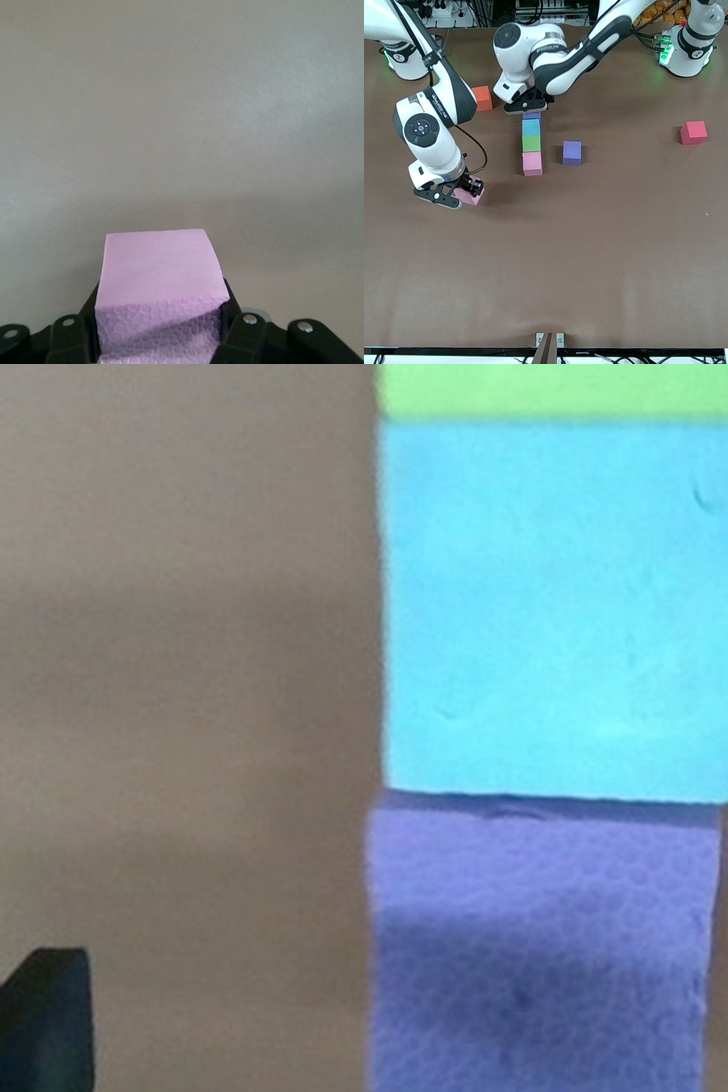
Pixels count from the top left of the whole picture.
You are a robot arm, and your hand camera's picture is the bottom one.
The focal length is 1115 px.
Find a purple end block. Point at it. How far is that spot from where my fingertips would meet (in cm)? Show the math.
Where the fingertips would meet: at (420, 1014), depth ≈ 16.4 cm
Purple end block: at (545, 970), depth ≈ 18.3 cm
Forward = object depth - fingertip depth = 18.3 - 16.4 = 1.9 cm
Right of the fingertips ≈ 1.9 cm
Down from the fingertips ≈ 0.0 cm
Total distance = √(forward² + right² + down²) = √(1.9² + 1.9² + 0.0²) = 2.7 cm
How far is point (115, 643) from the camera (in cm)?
24.9
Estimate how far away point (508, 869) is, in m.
0.18
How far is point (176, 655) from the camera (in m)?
0.25
